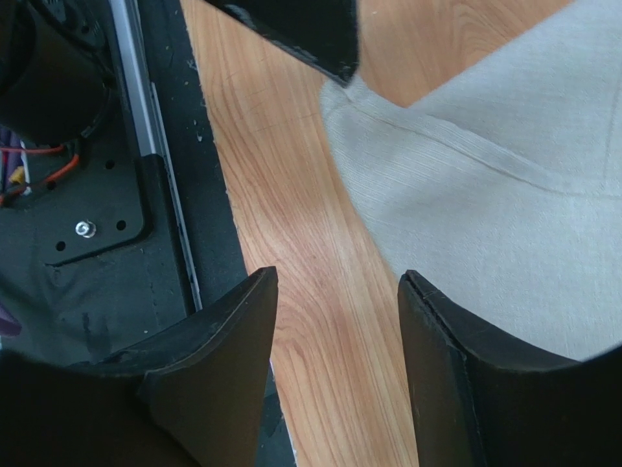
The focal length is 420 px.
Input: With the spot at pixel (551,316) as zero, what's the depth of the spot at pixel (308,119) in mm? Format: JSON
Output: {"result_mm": 57}
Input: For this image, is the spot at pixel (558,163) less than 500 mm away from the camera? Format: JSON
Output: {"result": true}
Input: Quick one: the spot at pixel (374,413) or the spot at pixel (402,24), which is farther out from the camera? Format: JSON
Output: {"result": "spot at pixel (402,24)"}
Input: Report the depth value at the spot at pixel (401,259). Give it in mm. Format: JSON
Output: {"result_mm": 223}
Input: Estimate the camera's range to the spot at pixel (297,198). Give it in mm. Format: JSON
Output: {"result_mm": 248}
